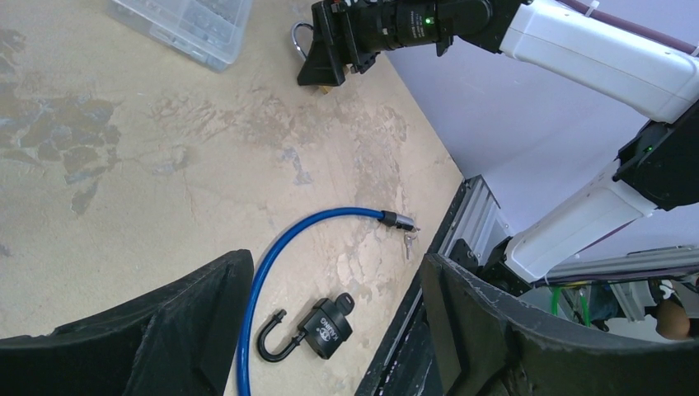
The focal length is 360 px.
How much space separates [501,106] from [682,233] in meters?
0.41

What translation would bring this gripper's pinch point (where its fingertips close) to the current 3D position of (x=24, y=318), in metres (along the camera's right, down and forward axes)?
(-0.248, 0.068, 0.125)

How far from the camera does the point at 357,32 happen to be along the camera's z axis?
1.461 ft

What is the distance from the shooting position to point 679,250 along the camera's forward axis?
659 millimetres

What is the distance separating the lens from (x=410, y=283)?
0.58 m

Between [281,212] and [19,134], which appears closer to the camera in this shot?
[19,134]

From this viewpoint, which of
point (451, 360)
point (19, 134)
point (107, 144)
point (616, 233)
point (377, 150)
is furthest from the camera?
point (616, 233)

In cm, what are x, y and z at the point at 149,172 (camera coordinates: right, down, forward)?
(-20.8, -2.8, 36.0)

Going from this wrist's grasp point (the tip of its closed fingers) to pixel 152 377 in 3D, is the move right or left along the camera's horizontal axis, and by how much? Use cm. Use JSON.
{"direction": "left", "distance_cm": 3.5}

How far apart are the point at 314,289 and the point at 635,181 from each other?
0.38 m

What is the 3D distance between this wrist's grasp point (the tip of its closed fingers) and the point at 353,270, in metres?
0.37

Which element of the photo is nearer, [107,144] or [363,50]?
[107,144]

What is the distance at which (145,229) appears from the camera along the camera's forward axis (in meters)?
0.34

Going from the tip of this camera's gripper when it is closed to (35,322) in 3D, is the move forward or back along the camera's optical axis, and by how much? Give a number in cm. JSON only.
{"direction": "forward", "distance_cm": 12.9}

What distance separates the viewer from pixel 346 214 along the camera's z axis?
0.53 meters

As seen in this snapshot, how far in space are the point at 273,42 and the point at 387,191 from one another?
0.29 meters

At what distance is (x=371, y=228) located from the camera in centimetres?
55.2

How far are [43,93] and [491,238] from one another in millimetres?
774

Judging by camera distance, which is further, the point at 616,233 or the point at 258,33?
the point at 616,233

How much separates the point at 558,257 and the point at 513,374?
1.595 feet

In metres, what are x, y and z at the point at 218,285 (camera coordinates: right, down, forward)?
(-0.042, 0.027, 0.110)

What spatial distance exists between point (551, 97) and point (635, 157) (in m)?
0.31

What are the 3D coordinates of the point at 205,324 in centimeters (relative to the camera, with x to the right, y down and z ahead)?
(-4.2, 3.5, 10.0)

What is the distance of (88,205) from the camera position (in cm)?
31.8

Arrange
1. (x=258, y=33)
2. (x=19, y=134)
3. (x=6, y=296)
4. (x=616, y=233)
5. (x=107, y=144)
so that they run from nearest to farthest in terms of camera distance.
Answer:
(x=6, y=296) → (x=19, y=134) → (x=107, y=144) → (x=258, y=33) → (x=616, y=233)

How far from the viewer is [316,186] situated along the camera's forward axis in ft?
1.64

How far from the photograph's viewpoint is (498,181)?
0.81 meters
